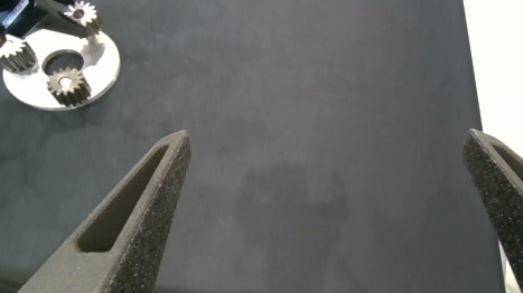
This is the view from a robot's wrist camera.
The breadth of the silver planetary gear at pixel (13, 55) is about 3.9 cm.
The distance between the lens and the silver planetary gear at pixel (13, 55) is 42.7 cm.
